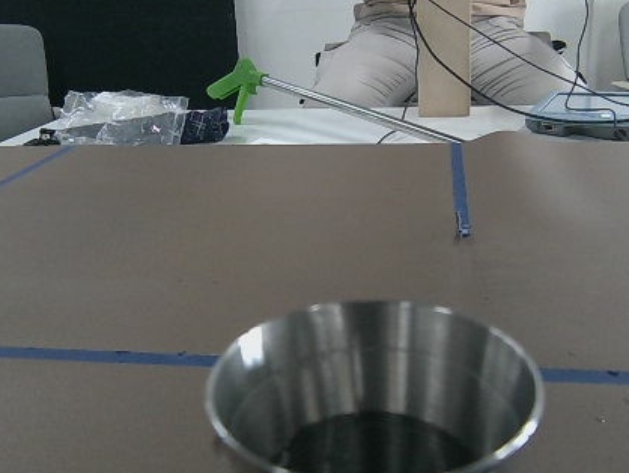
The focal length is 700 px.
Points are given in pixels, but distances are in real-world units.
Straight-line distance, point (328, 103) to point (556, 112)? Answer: 0.366 m.
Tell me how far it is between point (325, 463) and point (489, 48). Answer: 1.537 m.
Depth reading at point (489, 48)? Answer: 1.536 m.
